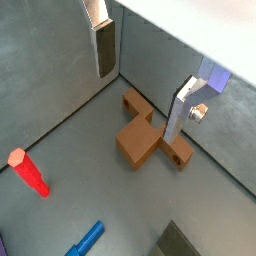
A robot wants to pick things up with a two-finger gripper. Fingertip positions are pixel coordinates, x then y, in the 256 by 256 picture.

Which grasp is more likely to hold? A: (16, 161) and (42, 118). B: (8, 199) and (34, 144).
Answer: B

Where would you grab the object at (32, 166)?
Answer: [[14, 185], [39, 156]]

